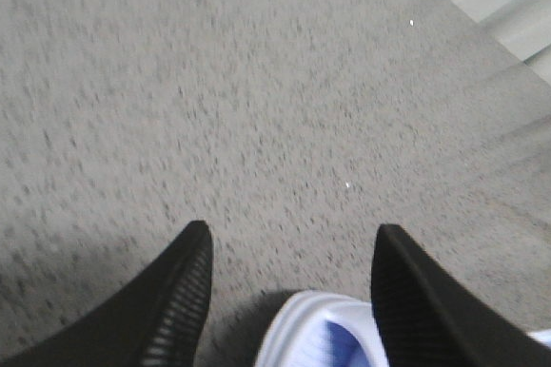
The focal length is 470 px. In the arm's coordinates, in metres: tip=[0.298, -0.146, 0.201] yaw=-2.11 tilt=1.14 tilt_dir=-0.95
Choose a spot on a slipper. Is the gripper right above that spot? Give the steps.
Slipper: pixel (321, 337)
Where the gripper would land: (128, 316)
Offset right in the image: about 0.061 m
Offset up in the image: about -0.003 m
Image right, in the arm's axes = (cos(yaw), sin(yaw)) = (cos(-2.11), sin(-2.11)) = (-0.513, -0.858)
Image up, in the arm's axes = (-sin(yaw), cos(yaw)) = (0.858, -0.513)
Move = offset right * image right + offset up * image up = 0.061 * (-0.513, -0.858) + (-0.003) * (0.858, -0.513) = (-0.034, -0.051) m
New position = tip + move = (0.298, -0.146) + (-0.034, -0.051) = (0.264, -0.197) m
Length of the move = sqrt((-0.034)^2 + (-0.051)^2) = 0.061 m
Lined up (within 0.02 m)? 0.061 >= 0.02, so no
